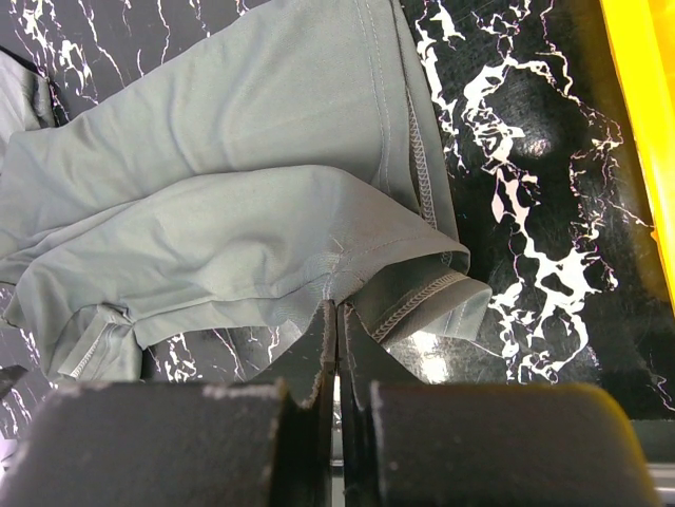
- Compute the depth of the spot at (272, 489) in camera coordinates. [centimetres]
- Around 3.4 cm.
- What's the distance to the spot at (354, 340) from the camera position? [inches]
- Around 4.1 in.
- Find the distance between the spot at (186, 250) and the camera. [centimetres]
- Around 33.3 cm.
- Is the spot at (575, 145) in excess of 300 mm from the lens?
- Nope.
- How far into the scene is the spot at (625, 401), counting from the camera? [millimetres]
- Around 234 mm.
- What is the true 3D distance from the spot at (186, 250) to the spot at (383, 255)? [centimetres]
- Around 19.5 cm.
